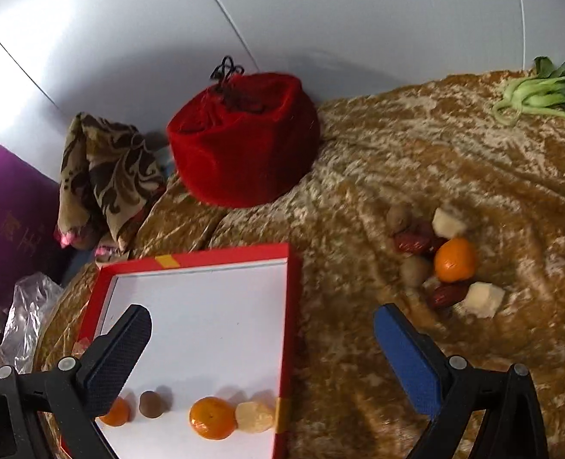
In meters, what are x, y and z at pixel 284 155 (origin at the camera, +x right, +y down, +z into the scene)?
(0.003, -0.068, 0.239)

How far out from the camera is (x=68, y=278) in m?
0.363

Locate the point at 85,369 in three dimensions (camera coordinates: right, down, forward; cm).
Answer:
(-5.9, 4.3, 5.6)

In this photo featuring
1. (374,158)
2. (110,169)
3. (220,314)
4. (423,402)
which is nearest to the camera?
(423,402)

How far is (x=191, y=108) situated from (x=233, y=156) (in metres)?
0.111

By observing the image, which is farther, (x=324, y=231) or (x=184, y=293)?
(x=184, y=293)

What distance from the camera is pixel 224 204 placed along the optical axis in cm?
27.2

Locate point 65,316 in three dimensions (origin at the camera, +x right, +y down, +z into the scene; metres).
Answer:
(-0.311, 0.128, 0.273)

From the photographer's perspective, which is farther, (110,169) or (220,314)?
(110,169)

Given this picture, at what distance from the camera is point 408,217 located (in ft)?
0.636

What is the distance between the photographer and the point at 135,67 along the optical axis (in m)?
0.291

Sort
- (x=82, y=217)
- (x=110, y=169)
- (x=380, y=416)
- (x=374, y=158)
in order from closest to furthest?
1. (x=380, y=416)
2. (x=374, y=158)
3. (x=82, y=217)
4. (x=110, y=169)

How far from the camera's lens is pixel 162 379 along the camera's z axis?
0.196 m

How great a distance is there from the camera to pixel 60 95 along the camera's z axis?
0.314 m

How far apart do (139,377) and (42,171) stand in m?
0.688

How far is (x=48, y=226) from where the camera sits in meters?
0.338

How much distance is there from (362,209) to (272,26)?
237 mm

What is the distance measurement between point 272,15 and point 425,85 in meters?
0.208

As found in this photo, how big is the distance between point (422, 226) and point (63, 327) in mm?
449

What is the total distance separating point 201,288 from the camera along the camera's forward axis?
9.53 inches

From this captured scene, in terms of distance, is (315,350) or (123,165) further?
(123,165)

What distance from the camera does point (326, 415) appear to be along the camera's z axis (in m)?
0.146

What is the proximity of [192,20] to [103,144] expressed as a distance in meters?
0.202
